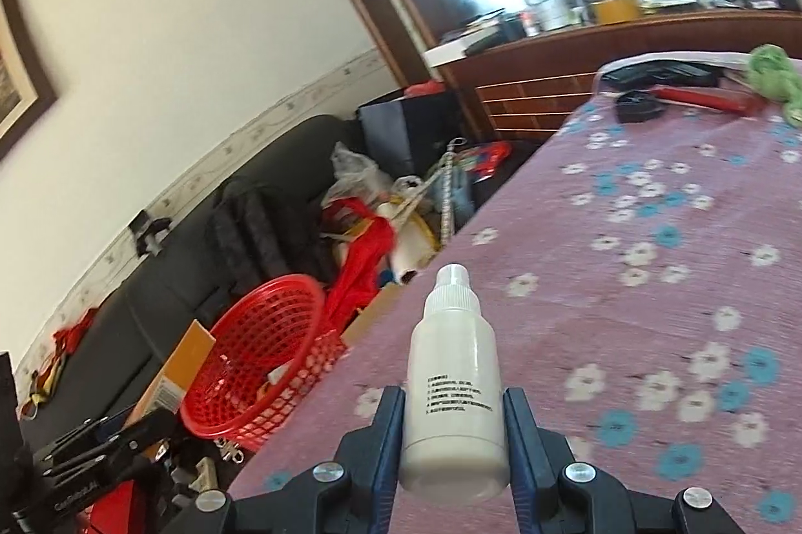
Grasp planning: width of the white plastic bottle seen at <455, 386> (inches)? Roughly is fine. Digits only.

1

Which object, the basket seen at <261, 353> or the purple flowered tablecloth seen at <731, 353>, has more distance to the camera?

basket

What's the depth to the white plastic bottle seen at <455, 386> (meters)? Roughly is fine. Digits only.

0.10

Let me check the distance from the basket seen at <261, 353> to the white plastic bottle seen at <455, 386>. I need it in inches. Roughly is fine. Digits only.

17

